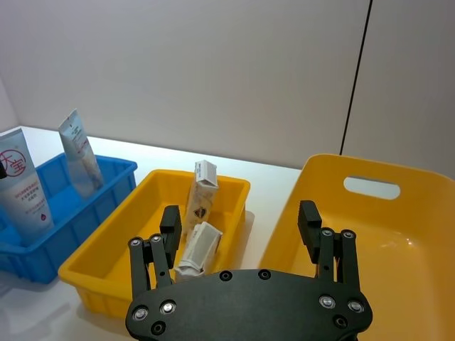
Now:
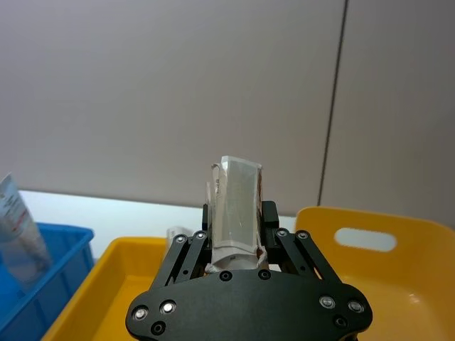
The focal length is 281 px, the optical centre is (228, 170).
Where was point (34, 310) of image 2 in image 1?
[92, 213]
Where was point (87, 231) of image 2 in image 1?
[132, 163]
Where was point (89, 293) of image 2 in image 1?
[132, 206]
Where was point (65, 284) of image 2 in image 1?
[113, 199]
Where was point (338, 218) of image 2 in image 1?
[347, 165]
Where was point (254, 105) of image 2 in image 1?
[281, 60]
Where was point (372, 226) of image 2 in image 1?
[378, 175]
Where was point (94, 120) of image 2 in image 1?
[140, 72]
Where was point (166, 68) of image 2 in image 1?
[204, 24]
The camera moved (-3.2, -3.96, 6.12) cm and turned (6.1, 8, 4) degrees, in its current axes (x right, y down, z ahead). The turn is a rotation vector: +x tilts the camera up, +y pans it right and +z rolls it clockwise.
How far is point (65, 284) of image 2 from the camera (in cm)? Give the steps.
Same point in image 1: (113, 199)
Lens distortion: small
Without the rotation = (113, 199) rotated by (-6.1, -8, -4) degrees = (65, 243)
Shift in y = 243 - 284 = -41 px
Pixels from centre = 243 - 170 = 73 px
Depth = (focal length * move down - pixels from centre * move ahead) / shift = (281 * (-3.96) - 73 * 6.12) / (-41) = (-1112.76 - 446.76) / (-41) = -1559.52 / (-41) = 38.0 cm
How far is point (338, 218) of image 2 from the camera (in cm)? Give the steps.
Same point in image 1: (347, 165)
Lens distortion: small
Without the rotation = (347, 165) rotated by (-6.1, -8, -4) degrees = (304, 188)
Shift in x = 304 - 338 = -34 px
Pixels from centre = 304 - 228 = 76 px
Depth = (focal length * move right - pixels from centre * move ahead) / shift = (281 * (-3.2) - 76 * 6.12) / (-34) = (-899.2 - 465.12) / (-34) = -1364.32 / (-34) = 40.1 cm
